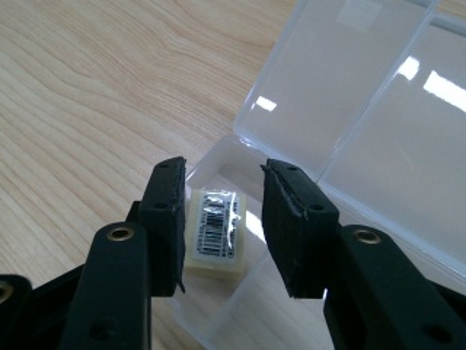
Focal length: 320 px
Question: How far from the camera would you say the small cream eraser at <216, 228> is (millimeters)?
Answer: 122 millimeters

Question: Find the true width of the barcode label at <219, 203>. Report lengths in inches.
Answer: 0.6 inches

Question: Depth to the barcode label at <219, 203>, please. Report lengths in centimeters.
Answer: 12.7 centimeters

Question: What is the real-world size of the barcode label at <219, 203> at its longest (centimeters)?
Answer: 2.7 centimeters

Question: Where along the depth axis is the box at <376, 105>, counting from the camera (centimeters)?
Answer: 11.7 centimeters

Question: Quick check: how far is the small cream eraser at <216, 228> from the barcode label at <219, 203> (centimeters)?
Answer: 1.1 centimeters

